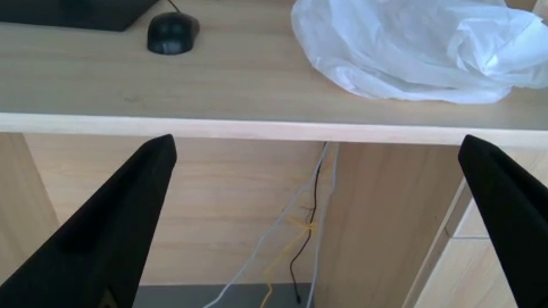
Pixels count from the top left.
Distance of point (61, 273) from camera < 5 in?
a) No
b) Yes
b

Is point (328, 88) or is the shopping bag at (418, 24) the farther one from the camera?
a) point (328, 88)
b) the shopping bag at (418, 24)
a

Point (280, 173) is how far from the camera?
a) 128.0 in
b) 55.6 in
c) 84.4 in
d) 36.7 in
d

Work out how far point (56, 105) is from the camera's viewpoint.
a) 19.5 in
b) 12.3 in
b

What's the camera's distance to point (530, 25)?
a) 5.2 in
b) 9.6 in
b

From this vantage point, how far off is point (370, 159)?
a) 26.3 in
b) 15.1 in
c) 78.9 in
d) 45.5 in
a

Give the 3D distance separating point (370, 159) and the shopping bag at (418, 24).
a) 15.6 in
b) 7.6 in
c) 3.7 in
a

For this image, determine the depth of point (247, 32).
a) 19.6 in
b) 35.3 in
a

